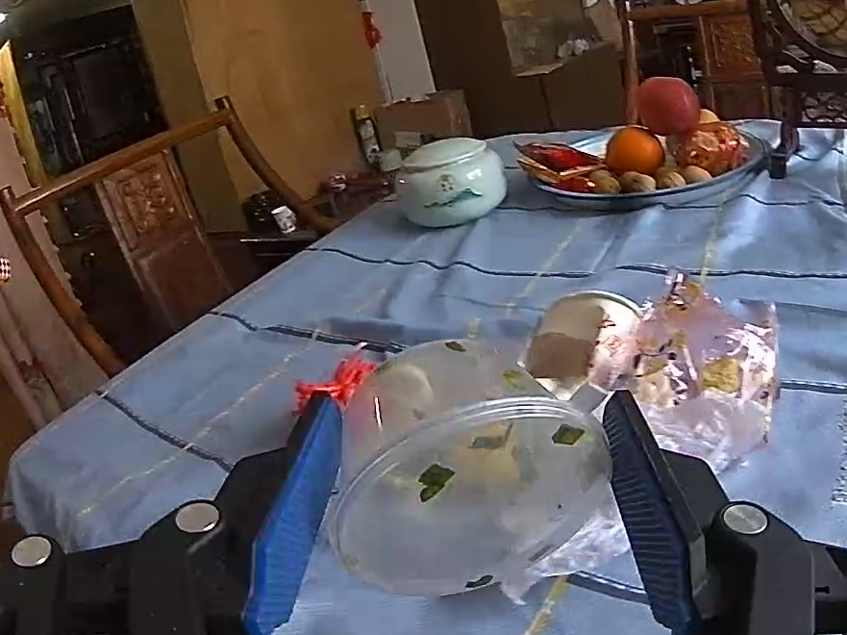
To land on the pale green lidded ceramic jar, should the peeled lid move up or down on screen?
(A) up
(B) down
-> (A) up
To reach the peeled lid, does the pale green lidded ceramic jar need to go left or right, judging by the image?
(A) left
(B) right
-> (B) right
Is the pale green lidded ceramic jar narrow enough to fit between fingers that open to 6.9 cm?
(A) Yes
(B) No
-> (B) No
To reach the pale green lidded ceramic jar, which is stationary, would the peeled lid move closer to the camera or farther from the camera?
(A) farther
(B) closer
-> (A) farther
